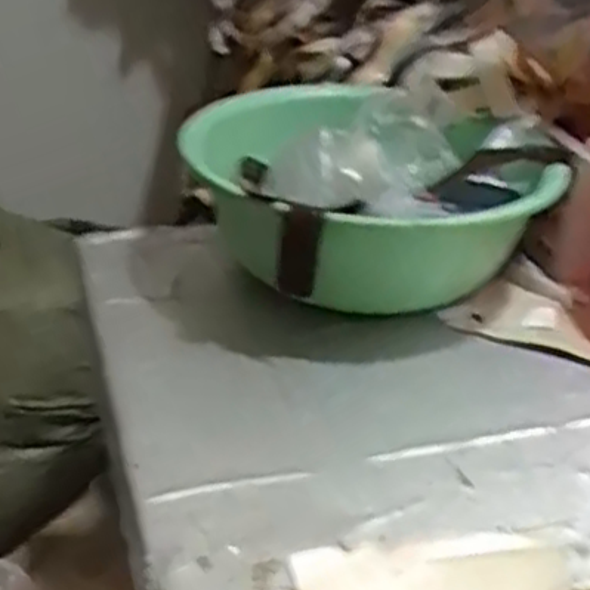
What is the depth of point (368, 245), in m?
0.76
